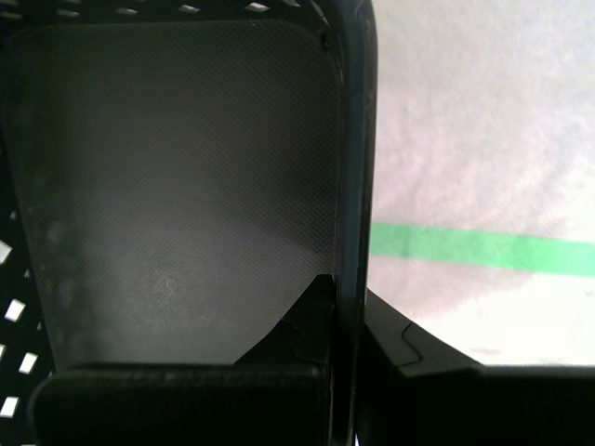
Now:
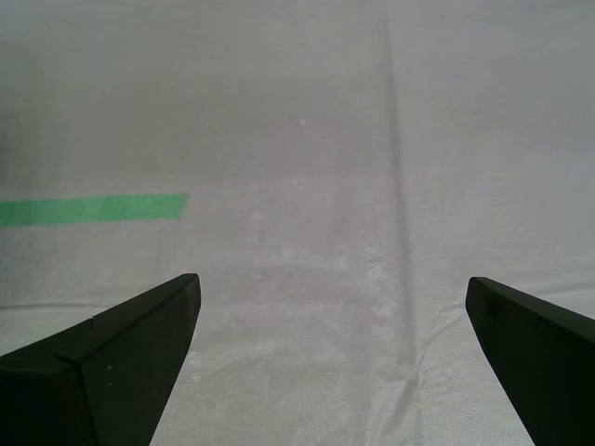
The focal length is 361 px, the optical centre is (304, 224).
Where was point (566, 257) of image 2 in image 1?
out of view
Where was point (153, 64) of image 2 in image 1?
out of view
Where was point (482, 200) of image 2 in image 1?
out of view
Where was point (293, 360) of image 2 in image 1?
out of view
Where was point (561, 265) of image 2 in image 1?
out of view
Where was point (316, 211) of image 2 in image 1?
out of view
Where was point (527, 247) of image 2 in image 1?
out of view
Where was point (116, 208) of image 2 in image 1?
[529, 252]
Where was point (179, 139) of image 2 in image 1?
out of view
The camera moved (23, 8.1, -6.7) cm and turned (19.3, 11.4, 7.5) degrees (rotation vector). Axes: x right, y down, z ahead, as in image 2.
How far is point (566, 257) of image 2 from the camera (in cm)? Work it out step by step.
Same point in image 1: out of view, so can't triangulate
Depth by eye: about 28.3 cm
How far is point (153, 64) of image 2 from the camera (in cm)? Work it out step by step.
Same point in image 1: out of view, so can't triangulate
Depth by eye: about 28.0 cm
